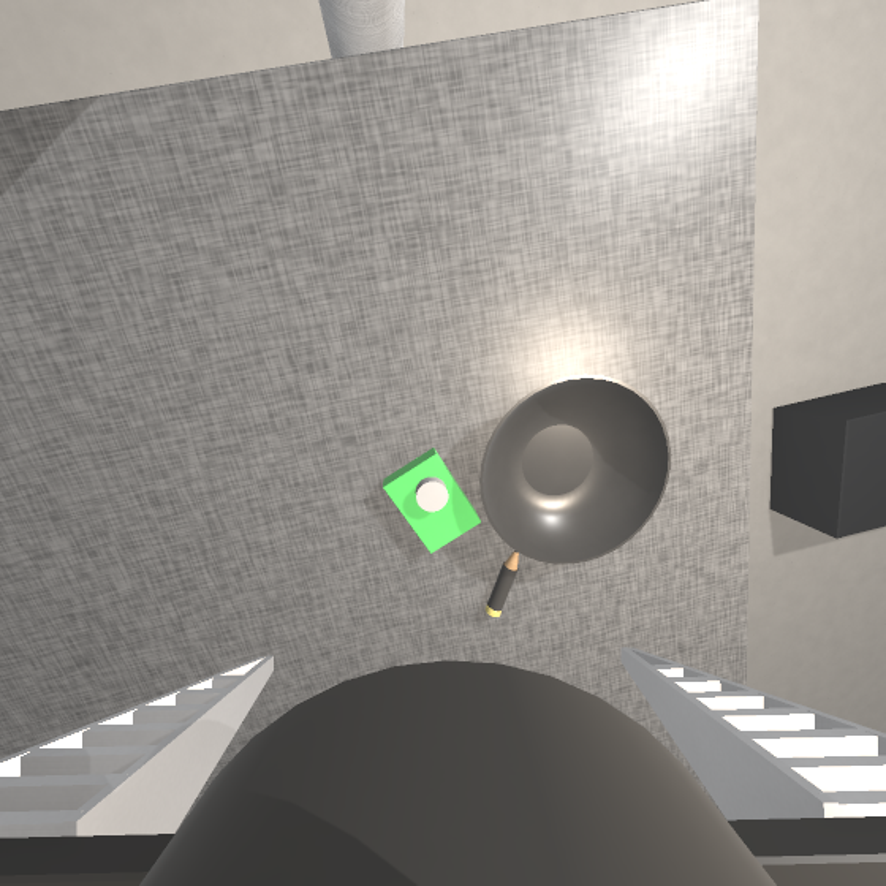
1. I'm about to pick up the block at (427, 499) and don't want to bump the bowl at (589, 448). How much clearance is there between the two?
1.9 centimetres
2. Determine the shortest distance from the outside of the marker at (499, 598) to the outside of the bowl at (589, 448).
2.9 centimetres
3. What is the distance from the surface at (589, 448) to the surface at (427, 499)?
18.2 centimetres
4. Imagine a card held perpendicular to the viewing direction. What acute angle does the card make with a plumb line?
74°
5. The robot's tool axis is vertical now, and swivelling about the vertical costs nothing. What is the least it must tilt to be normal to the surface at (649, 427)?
62°
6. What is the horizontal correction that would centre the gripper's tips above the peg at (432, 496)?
5.1 centimetres
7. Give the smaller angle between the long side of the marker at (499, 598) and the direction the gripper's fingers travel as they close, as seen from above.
71°
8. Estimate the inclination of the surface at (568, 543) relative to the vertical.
34°
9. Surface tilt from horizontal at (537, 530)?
47°
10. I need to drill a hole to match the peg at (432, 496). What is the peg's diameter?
3.1 centimetres
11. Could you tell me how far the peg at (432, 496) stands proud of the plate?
1.4 centimetres
